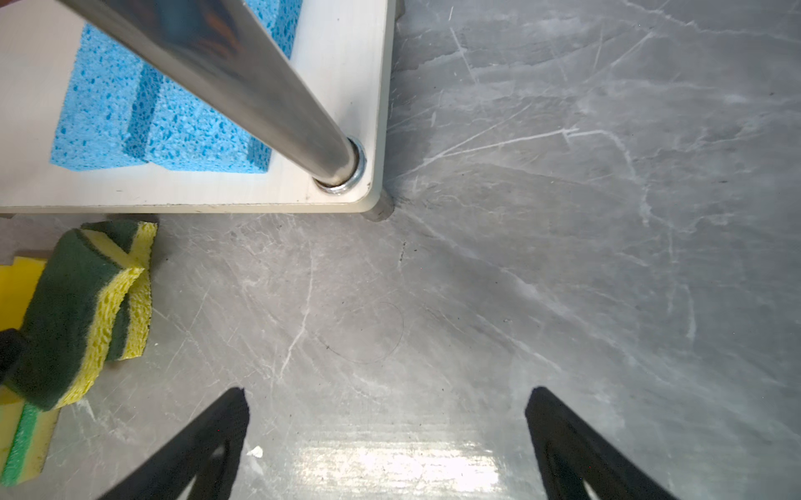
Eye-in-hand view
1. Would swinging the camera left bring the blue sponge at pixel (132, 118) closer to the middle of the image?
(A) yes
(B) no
A
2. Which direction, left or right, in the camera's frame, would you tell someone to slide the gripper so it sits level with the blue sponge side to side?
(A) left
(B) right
A
